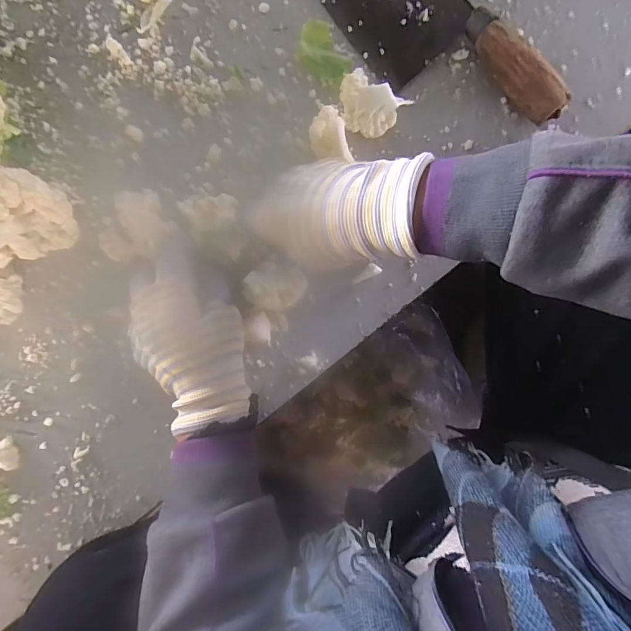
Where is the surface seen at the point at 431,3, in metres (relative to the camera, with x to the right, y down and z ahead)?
(0.091, -0.243, 0.320)

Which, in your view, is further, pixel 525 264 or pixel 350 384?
pixel 350 384

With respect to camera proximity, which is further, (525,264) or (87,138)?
(87,138)

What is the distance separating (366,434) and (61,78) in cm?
55.1

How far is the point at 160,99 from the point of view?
337 millimetres

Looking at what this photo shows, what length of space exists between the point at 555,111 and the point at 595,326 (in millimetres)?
161

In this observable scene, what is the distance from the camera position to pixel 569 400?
31.8 cm

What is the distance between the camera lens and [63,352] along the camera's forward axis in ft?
1.130

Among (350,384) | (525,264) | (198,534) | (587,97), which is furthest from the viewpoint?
(350,384)

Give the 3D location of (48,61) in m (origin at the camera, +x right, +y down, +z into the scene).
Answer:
(-0.222, -0.211, 0.342)

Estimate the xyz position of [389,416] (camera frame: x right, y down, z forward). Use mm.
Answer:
(111, 151, 618)

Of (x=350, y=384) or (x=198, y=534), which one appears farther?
(x=350, y=384)

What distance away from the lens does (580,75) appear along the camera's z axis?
327 mm

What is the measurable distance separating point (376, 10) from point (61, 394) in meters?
0.404

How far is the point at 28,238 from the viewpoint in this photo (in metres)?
0.313

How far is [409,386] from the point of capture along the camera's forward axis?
0.585 m

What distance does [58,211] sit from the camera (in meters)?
0.310

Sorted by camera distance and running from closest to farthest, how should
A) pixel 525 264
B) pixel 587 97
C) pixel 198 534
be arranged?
pixel 525 264 < pixel 198 534 < pixel 587 97

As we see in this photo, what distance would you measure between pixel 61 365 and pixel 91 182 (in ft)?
0.506

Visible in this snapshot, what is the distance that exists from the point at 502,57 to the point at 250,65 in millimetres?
195

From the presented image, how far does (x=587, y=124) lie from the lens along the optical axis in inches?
12.76

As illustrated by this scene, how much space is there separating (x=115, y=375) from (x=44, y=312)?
0.079m

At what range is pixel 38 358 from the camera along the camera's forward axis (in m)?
0.343
